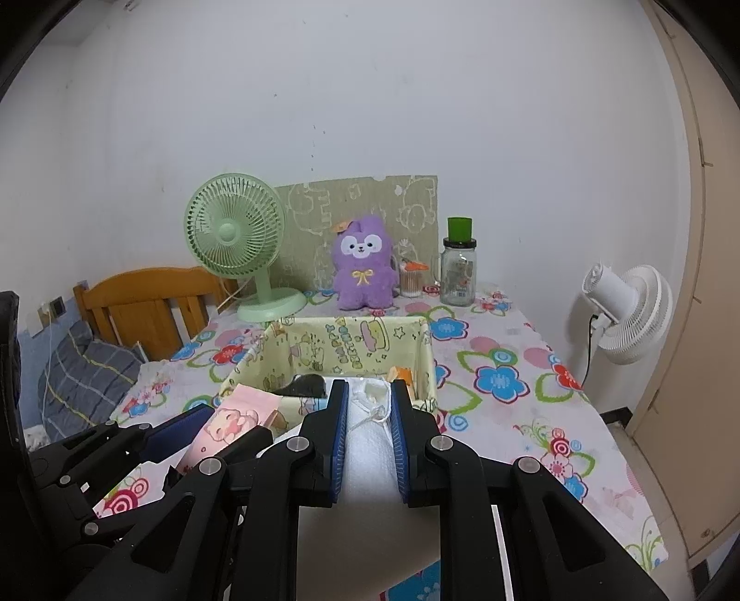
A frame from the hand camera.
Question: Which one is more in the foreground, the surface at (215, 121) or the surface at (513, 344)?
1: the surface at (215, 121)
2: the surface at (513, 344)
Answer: 2

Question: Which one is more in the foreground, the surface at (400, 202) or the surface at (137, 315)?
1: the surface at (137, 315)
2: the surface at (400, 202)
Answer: 2

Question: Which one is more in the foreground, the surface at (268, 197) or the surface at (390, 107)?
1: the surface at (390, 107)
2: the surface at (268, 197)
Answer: 2

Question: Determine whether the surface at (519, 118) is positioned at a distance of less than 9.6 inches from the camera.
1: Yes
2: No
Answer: 2

